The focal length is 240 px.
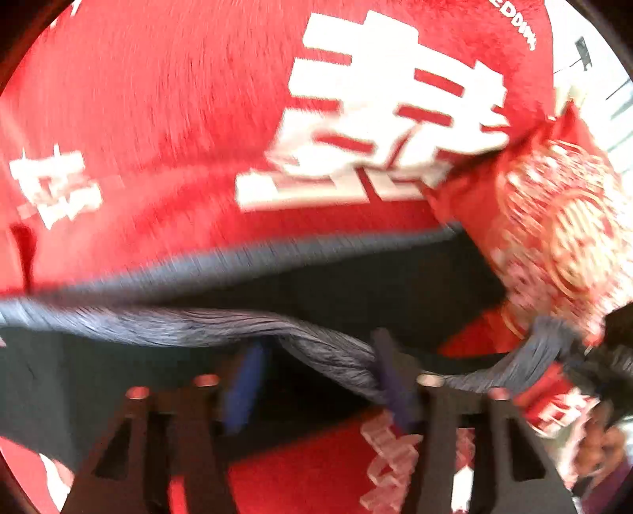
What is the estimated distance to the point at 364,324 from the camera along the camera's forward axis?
242mm

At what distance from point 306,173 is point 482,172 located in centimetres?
27.3

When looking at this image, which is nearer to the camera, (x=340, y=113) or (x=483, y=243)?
(x=340, y=113)

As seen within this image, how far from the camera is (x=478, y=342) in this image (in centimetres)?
28.5

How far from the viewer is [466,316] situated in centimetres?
29.1

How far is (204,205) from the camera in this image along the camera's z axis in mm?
240

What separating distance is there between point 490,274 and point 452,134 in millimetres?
207

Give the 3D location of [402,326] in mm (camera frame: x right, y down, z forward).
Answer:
(93, 64, 258)

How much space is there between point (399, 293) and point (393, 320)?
33mm

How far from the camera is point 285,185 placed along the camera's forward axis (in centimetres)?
28.2

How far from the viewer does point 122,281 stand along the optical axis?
0.181m

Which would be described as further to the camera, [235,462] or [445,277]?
[445,277]

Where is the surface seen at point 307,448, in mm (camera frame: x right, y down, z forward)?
(-11, 167, 184)

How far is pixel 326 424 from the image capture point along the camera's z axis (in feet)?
0.646

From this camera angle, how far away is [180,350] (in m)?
0.171

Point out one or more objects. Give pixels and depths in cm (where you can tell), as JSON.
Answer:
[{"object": "black cloth", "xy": [375, 284], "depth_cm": 26.4}, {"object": "grey band", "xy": [189, 324]}, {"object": "blanket", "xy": [158, 118], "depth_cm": 14.4}]

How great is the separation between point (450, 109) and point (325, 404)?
35.8 cm

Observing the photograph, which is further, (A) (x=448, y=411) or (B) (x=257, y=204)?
(B) (x=257, y=204)
